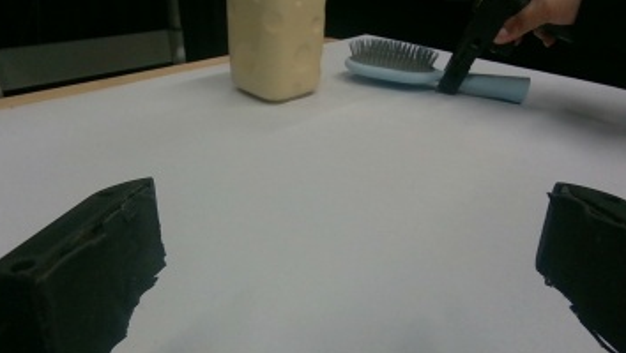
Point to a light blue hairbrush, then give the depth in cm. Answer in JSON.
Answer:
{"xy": [398, 67], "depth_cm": 47.7}

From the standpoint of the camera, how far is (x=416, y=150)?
1.107 ft

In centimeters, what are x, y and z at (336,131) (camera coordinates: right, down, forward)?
(2.3, -4.3, 36.5)

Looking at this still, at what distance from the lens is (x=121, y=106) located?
394 millimetres

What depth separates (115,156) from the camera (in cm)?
30.6

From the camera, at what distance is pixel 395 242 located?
231 mm

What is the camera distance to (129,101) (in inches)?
16.04

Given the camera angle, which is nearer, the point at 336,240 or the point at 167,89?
the point at 336,240

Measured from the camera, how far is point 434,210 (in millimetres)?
262

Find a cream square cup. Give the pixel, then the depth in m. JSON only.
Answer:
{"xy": [276, 39], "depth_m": 0.379}

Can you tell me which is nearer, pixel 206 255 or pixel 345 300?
pixel 345 300

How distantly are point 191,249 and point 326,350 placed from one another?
97 mm

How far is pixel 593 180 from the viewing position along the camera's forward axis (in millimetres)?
308

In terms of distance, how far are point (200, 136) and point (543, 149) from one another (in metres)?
0.315

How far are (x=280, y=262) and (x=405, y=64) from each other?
36.0 centimetres

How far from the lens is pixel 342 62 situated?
0.572 m

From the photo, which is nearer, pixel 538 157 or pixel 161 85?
pixel 538 157

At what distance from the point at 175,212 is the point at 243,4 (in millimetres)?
236

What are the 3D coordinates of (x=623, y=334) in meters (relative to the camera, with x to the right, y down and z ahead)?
(0.057, 0.029, 0.070)
